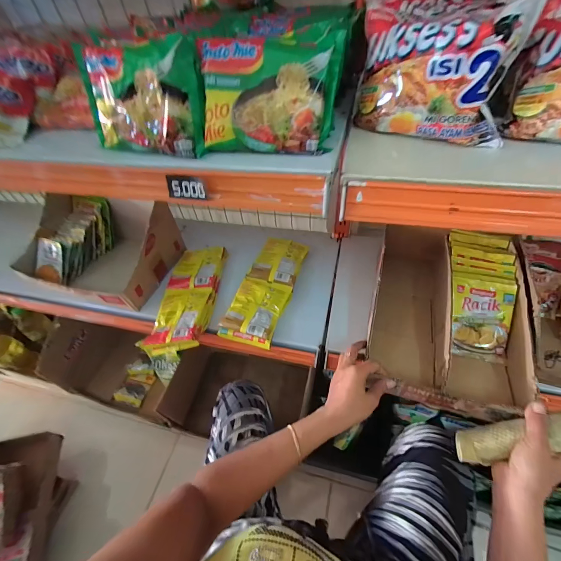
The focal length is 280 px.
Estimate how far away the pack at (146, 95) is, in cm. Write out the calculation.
Opposite edges: (85, 90), (204, 90)
True size ≈ 12.6 cm
Size in pixels = 204 - 85 = 119 px
Distance from the camera = focal length · true size / size in pixels = 280 · 12.6 / 119 = 29.6 cm
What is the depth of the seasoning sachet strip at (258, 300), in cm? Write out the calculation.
Opposite edges: (284, 239), (241, 342)
True size ≈ 24.0 cm
Size in pixels = √((284 - 241)² + (342 - 239)²) = 112 px
Distance from the camera = focal length · true size / size in pixels = 280 · 24.0 / 112 = 60.0 cm
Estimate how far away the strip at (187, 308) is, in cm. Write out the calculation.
Opposite edges: (213, 246), (165, 353)
True size ≈ 25.8 cm
Size in pixels = √((213 - 165)² + (353 - 246)²) = 117 px
Distance from the camera = focal length · true size / size in pixels = 280 · 25.8 / 117 = 61.7 cm
